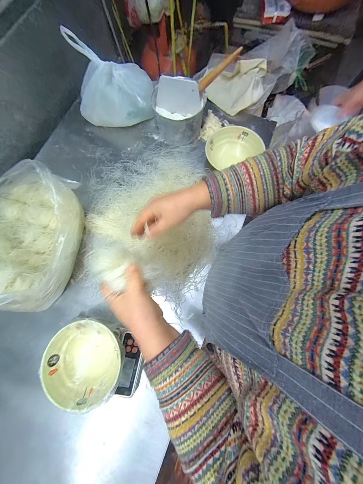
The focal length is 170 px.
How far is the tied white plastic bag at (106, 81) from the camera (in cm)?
58.8
